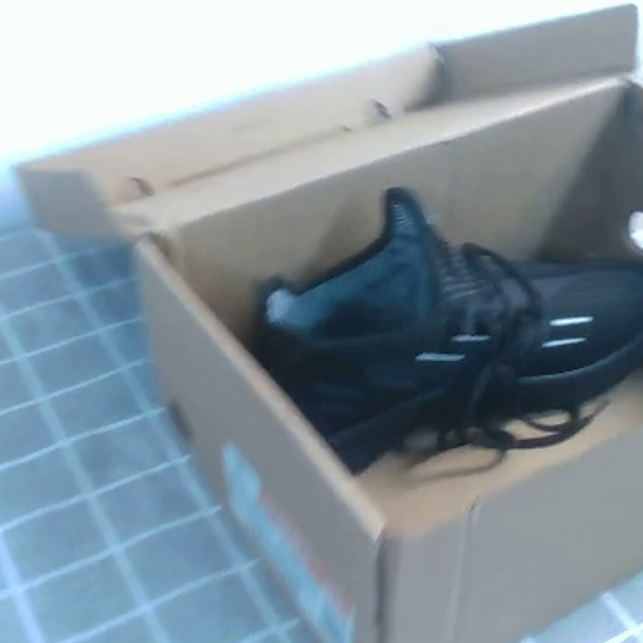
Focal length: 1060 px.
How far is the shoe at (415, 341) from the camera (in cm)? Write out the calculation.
True span ≈ 18.8 cm
Endpoints: (263, 294), (594, 398)
Span in the image = √((594 − 263)² + (398 − 294)²) = 347 px
Depth = focal length × true span ÷ span in the image = 1060 × 18.8 ÷ 347 = 57.4 cm
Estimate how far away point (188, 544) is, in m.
0.532
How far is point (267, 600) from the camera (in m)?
0.506
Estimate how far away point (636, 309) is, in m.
0.588
